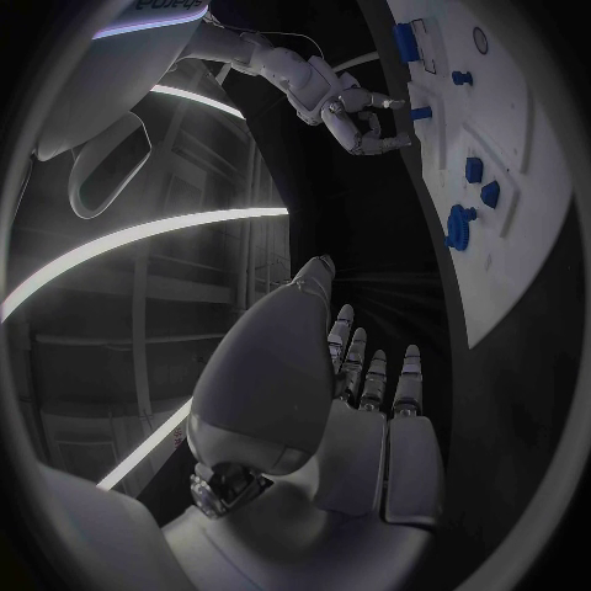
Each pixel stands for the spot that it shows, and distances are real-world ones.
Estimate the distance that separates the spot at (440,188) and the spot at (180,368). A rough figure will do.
roughly 287 centimeters
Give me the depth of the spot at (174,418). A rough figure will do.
roughly 116 centimeters
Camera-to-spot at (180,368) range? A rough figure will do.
roughly 204 centimeters
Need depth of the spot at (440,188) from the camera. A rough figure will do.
roughly 21 centimeters
